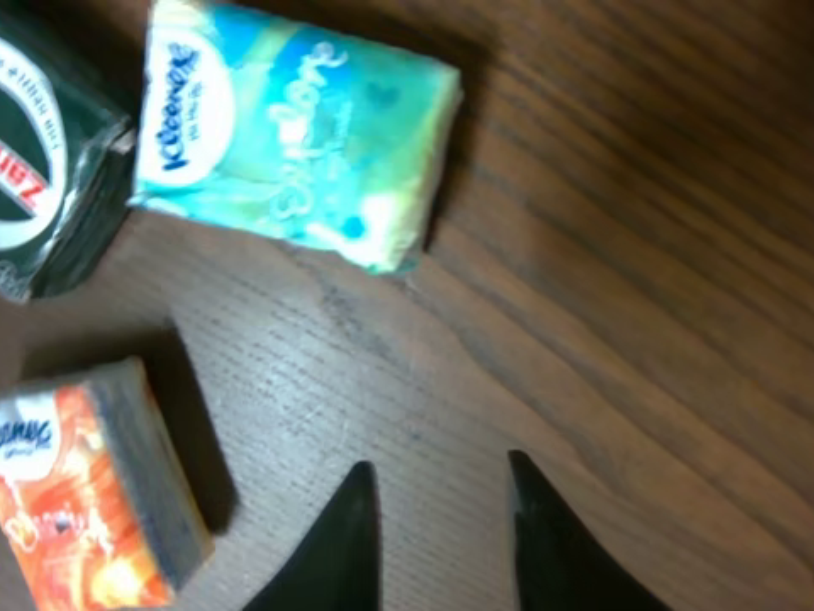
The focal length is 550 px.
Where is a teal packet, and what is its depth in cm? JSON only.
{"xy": [299, 116], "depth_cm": 12.6}
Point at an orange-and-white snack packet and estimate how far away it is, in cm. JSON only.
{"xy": [61, 443], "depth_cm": 15.6}
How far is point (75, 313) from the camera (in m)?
0.178
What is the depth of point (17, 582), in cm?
20.5
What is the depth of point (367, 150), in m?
0.126
